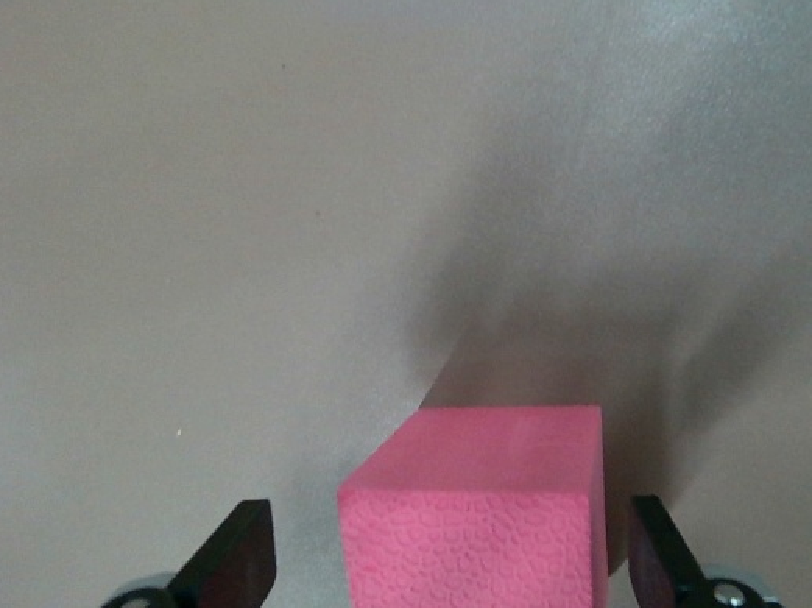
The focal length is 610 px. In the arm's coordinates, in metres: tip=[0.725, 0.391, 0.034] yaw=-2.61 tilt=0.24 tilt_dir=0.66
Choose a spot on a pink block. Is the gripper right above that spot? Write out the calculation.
Pink block: at (473, 519)
Where the gripper would land: (451, 507)
Error right in the picture ≈ 0.011 m
Error up in the picture ≈ 0.009 m
Picture right, in the arm's axes = (cos(yaw), sin(yaw)) = (cos(-2.61), sin(-2.61)) = (-0.862, -0.507)
Picture up, in the arm's axes = (-sin(yaw), cos(yaw)) = (0.507, -0.862)
Move = error right * picture right + error up * picture up = 0.011 * (-0.862, -0.507) + 0.009 * (0.507, -0.862) = (-0.005, -0.013) m
New position = tip + move = (0.725, 0.391) + (-0.005, -0.013) = (0.720, 0.378) m
Length of the move = sqrt((-0.005)^2 + (-0.013)^2) = 0.014 m
Lined up (within 0.02 m)? 0.014 < 0.02, so yes
